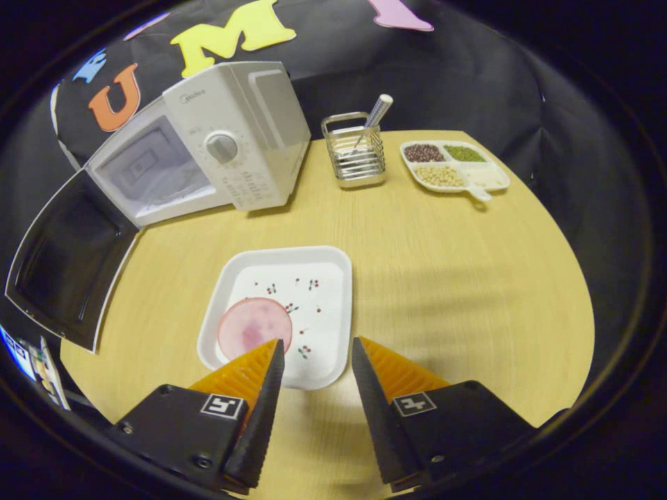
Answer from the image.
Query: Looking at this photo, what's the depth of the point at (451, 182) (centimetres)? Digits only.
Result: 25.9
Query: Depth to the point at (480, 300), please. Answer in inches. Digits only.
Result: 6.7
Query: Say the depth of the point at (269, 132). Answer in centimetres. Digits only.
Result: 24.0
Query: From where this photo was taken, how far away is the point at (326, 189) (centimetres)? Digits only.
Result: 32.3
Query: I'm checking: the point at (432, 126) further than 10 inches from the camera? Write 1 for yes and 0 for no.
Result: 1
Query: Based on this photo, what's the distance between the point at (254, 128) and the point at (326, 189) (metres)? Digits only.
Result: 0.152
